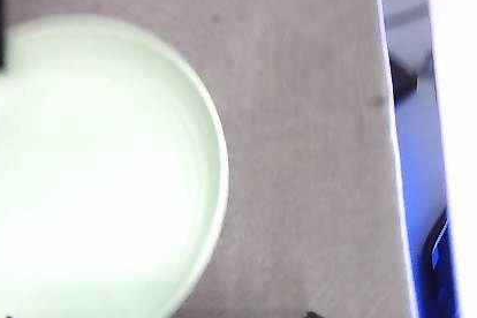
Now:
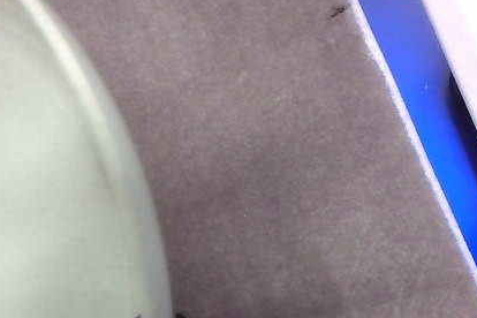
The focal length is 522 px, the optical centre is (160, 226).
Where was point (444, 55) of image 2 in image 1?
[442, 160]
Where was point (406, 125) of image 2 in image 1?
[399, 196]
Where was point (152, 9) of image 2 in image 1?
[240, 53]
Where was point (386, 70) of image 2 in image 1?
[398, 154]
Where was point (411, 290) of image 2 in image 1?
out of view
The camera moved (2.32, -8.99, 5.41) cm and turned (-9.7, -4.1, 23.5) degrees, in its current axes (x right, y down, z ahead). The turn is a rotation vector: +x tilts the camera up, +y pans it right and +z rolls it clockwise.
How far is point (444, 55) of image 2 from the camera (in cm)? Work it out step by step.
In image 1: (442, 160)
Lens distortion: small
Corrected for the turn = (442, 160) rotated by (9.7, 4.1, -23.5) degrees = (435, -63)
Shift in y = -63 - 55 = -118 px
Pixels from centre = -63 - 226 = -289 px
Depth = (focal length * move down - pixels from centre * move ahead) / shift = (522 * (-8.99) - (-289) * 5.41) / (-118) = (-4692.78 - (-1563.49)) / (-118) = -3129.29 / (-118) = 26.5 cm
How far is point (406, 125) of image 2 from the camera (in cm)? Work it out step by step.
In image 1: (399, 196)
Lens distortion: small
Corrected for the turn = (399, 196) rotated by (9.7, 4.1, -23.5) degrees = (402, -4)
Shift in y = -4 - 125 = -129 px
Pixels from centre = -4 - 226 = -230 px
Depth = (focal length * move down - pixels from centre * move ahead) / shift = (522 * (-8.99) - (-230) * 5.41) / (-129) = (-4692.78 - (-1244.3)) / (-129) = -3448.48 / (-129) = 26.7 cm
